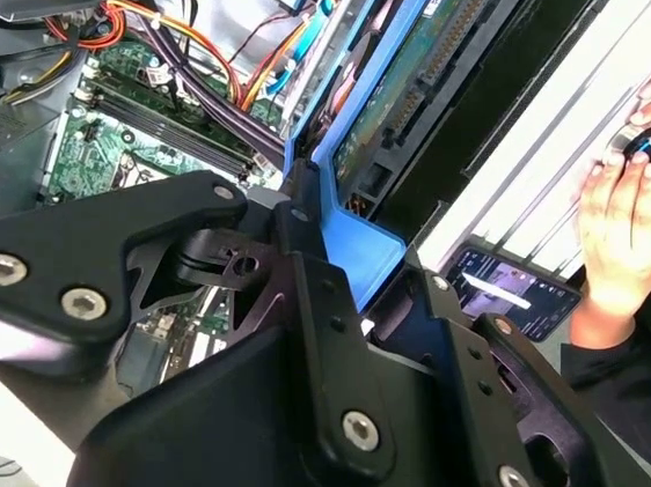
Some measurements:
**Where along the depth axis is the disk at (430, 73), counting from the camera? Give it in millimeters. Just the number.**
119

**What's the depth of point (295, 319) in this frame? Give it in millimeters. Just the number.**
82

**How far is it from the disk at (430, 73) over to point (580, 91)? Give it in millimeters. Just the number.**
355

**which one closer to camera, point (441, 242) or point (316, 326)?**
point (316, 326)

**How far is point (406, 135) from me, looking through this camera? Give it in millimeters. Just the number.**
127

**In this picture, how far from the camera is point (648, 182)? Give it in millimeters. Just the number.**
391

